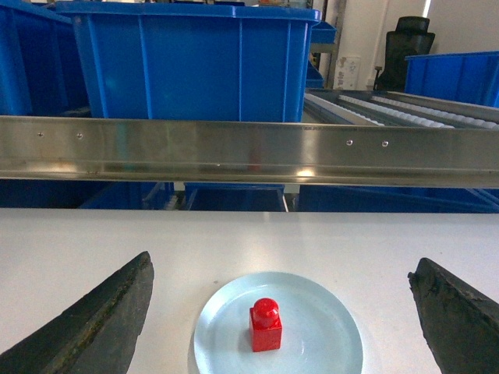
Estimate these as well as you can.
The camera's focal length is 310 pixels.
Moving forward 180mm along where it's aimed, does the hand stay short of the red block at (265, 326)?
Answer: No.
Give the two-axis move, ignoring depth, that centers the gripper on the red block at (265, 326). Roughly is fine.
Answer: 1mm left and 215mm down, then it's aligned.
